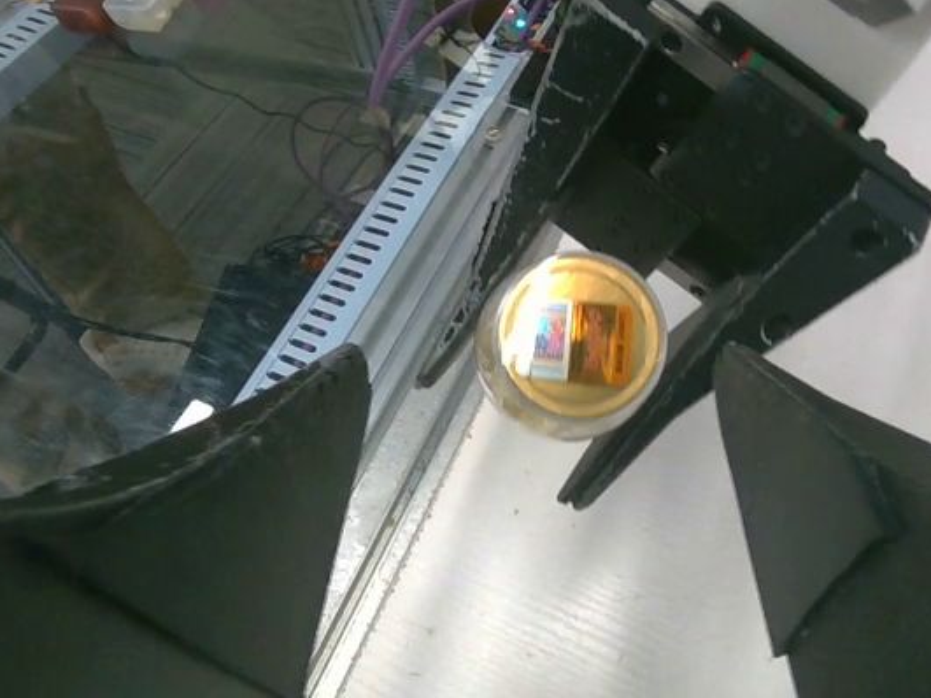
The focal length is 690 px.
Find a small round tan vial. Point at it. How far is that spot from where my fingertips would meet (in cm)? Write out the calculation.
Where the fingertips would meet: pixel (543, 363), depth: about 14.9 cm
Small round tan vial: pixel (572, 334), depth: about 15.1 cm
Ahead = object depth - fingertip depth = 15.1 - 14.9 = 0.2 cm
Right of the fingertips: about 0.6 cm
Down from the fingertips: about -0.6 cm
Distance = sqrt(ahead^2 + right^2 + down^2) = sqrt(0.2^2 + 0.6^2 + (-0.6)^2) = 0.9 cm
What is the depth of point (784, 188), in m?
0.181
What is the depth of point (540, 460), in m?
0.352
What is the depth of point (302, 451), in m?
0.111
